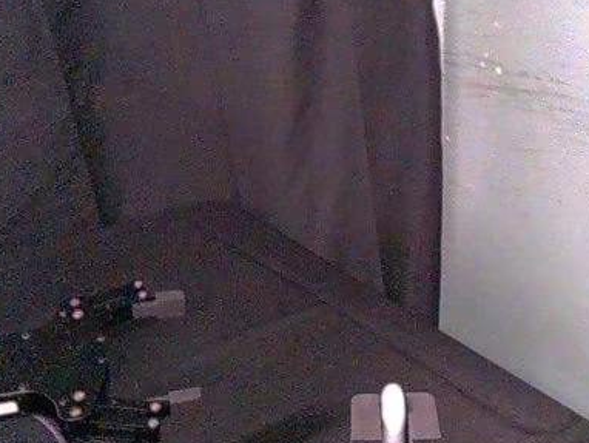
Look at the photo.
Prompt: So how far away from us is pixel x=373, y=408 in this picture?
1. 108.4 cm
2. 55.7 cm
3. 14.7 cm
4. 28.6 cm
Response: 3.

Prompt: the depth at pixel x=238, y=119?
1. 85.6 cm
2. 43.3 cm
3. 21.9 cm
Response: 1.

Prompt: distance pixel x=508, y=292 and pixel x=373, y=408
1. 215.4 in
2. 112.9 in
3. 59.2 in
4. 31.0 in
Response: 4.

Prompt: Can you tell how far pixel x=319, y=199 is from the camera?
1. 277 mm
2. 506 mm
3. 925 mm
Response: 3.

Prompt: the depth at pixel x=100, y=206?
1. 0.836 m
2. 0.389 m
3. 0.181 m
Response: 1.

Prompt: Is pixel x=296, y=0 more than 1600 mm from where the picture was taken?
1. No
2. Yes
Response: 1.

